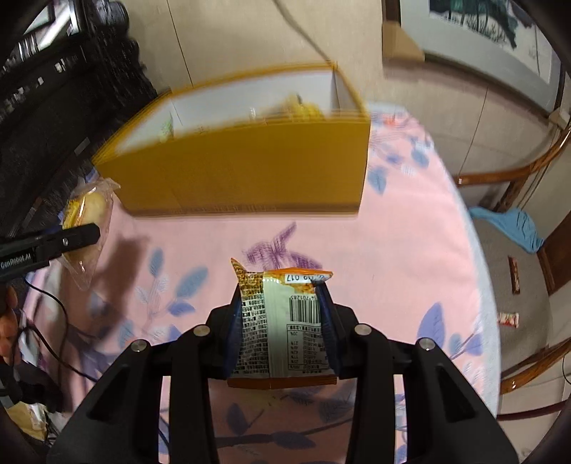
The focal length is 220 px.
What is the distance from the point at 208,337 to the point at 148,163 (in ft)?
0.671

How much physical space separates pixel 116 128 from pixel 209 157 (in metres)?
0.478

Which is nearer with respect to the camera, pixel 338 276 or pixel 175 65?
pixel 338 276

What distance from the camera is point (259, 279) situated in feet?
0.354

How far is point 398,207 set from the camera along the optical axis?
0.775 ft

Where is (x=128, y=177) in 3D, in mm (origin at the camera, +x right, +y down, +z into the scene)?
(-189, -69, 214)

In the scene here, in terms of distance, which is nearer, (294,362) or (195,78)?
(294,362)

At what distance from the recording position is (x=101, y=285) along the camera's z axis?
228 mm

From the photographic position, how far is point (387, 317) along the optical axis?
0.169 metres

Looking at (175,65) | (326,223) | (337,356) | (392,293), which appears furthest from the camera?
(175,65)

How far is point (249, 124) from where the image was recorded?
0.516 feet

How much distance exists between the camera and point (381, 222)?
0.228 m

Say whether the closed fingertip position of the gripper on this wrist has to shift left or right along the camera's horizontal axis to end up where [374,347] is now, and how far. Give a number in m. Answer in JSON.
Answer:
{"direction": "right", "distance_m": 0.031}

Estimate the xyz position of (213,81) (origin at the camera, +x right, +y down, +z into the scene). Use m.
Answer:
(-0.124, -0.271, 0.310)

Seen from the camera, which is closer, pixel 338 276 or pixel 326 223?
pixel 338 276

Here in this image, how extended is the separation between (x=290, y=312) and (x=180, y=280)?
17.0 centimetres

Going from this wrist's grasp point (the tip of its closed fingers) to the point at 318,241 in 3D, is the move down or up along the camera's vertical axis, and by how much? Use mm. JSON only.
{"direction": "up", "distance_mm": 29}

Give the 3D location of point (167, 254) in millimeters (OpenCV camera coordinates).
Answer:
(-143, 26, 244)

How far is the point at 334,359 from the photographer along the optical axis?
0.072 metres

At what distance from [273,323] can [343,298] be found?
4.34 inches

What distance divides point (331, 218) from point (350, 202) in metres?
0.030

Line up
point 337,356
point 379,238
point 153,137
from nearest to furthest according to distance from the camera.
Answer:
1. point 337,356
2. point 379,238
3. point 153,137

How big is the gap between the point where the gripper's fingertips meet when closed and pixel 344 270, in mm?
94

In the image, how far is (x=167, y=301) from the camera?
0.206 meters

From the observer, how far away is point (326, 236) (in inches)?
9.02

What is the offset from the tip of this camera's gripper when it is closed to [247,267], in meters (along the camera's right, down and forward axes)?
(-0.038, -0.002, 0.091)

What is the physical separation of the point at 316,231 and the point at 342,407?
0.575 feet
